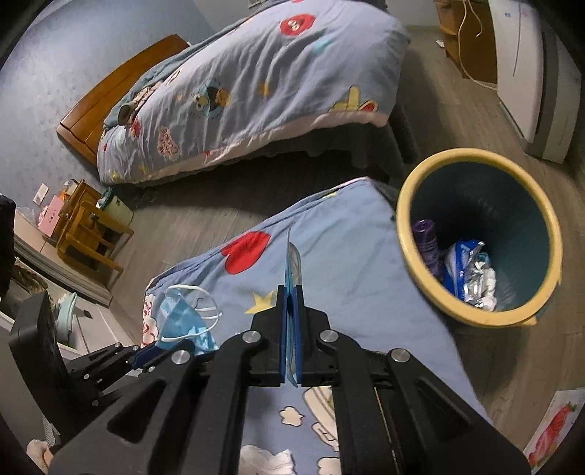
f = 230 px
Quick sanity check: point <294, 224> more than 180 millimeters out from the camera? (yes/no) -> yes
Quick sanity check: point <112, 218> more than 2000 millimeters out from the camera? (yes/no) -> no
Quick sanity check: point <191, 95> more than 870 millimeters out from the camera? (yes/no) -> no
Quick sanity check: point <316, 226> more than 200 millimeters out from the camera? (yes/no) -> yes
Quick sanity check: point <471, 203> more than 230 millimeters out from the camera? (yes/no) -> yes
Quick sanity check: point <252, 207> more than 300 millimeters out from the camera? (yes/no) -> yes
